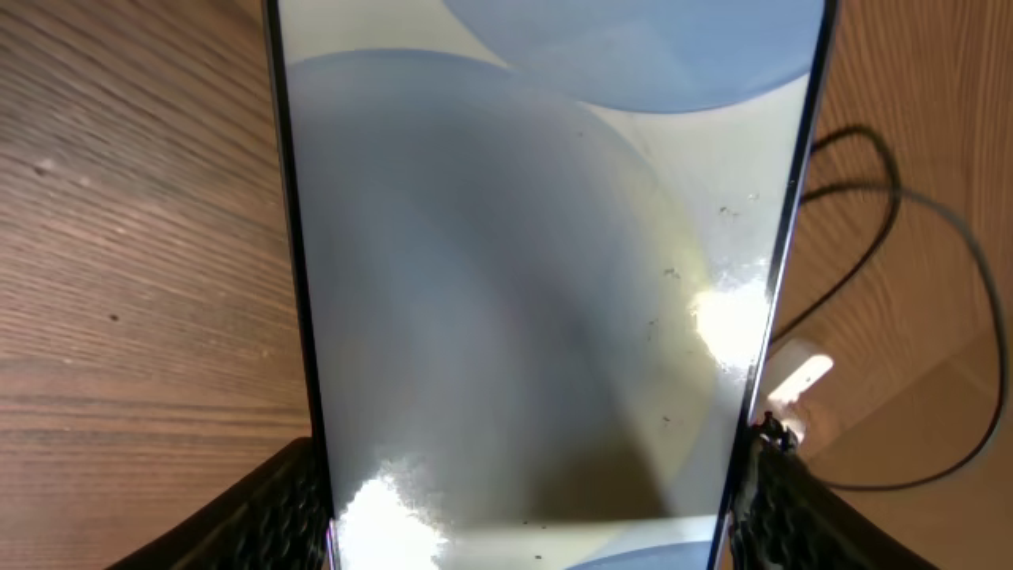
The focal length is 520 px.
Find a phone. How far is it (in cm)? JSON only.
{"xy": [543, 151], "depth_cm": 7.4}
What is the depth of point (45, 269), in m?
0.17
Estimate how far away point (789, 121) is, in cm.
7.3
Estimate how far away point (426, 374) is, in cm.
8.6
